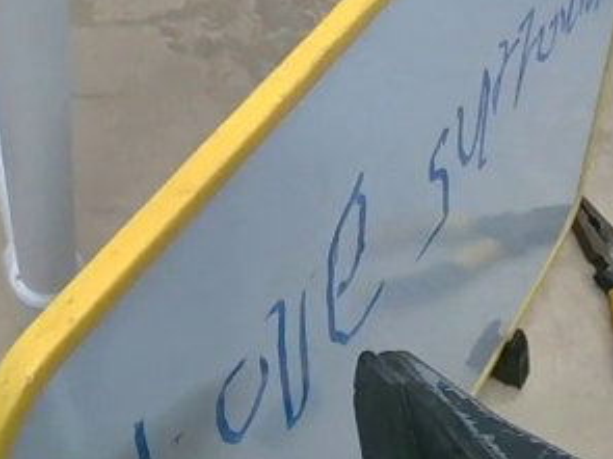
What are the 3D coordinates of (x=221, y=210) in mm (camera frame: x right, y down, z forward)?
(-15, -3, 149)

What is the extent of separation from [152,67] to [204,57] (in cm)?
3.4

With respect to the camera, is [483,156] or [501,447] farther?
[483,156]

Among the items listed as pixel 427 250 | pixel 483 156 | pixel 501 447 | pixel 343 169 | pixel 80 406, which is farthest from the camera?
pixel 483 156

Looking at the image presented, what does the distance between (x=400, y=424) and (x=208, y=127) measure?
0.405 metres

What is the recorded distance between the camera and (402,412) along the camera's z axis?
118 millimetres

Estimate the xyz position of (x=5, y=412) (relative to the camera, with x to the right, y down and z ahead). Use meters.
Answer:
(-0.041, 0.025, 0.116)

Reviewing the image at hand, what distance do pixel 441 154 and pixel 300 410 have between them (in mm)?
81

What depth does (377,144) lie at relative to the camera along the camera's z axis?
20.4 cm

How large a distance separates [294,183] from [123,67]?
37.6 cm

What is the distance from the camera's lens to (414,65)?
20.8 cm

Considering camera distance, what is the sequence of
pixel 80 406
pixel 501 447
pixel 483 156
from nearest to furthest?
pixel 501 447 → pixel 80 406 → pixel 483 156

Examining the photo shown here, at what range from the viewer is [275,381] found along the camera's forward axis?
20.0cm

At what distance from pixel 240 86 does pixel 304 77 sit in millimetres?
381

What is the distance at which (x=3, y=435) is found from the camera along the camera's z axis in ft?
0.382

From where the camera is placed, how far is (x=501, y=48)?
266 mm

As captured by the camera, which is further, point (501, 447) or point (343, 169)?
point (343, 169)

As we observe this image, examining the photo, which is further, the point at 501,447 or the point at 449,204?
the point at 449,204

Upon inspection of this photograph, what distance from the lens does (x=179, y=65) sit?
0.530 meters

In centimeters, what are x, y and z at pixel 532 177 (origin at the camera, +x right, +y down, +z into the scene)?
(8.9, -2.1, 37.0)

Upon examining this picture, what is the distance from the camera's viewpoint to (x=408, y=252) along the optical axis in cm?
25.7

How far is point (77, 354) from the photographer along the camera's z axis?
4.96 inches

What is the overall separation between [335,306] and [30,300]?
20.0 centimetres
